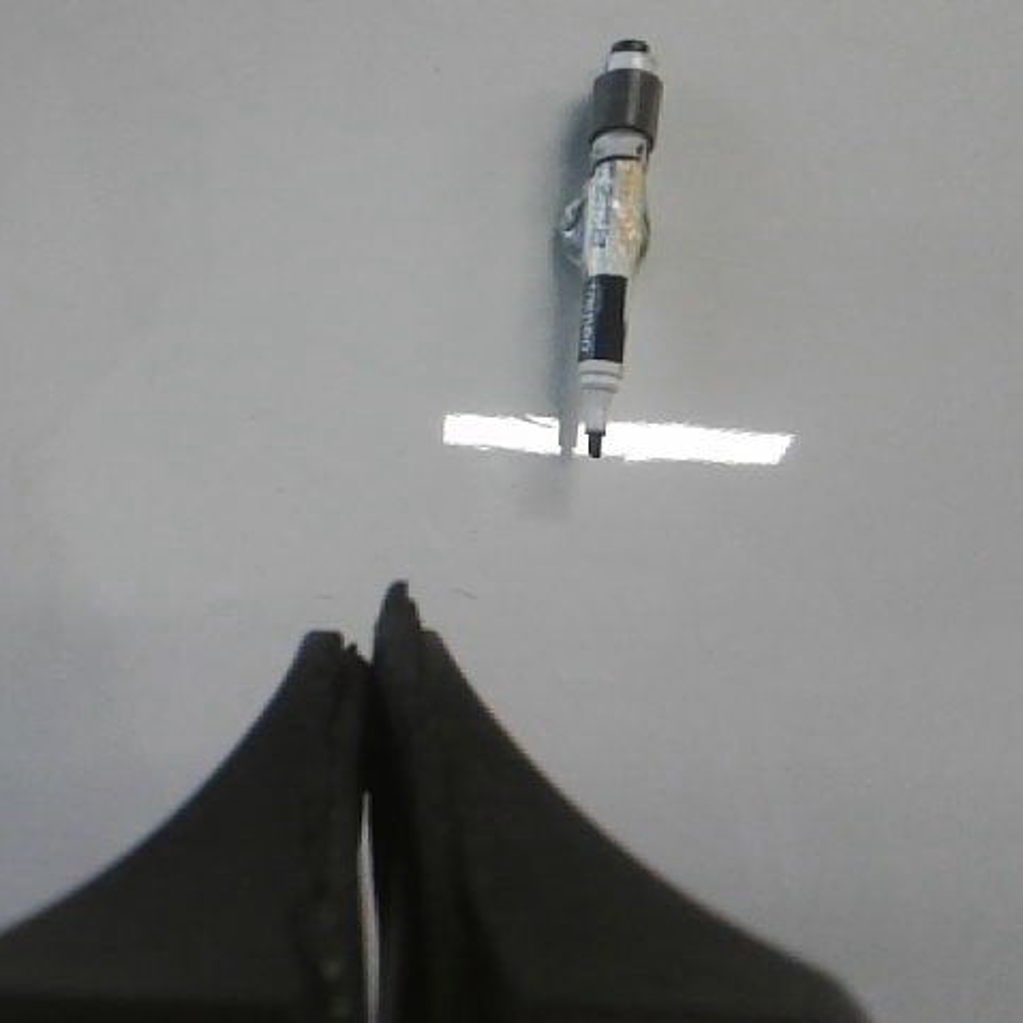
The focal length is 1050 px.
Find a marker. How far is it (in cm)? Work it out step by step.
Position in the image: (604, 225)
Opposite edges: (568, 244), (645, 251)
Size in pixels = sqrt((645 - 568)^2 + (251 - 244)^2) = 77 px
Physical size: about 2.6 cm
Depth = focal length * physical size / size in pixels = 1050 * 2.6 / 77 = 35.5 cm
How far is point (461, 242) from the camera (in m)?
0.36
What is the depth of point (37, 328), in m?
0.36
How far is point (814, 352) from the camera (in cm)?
36.4
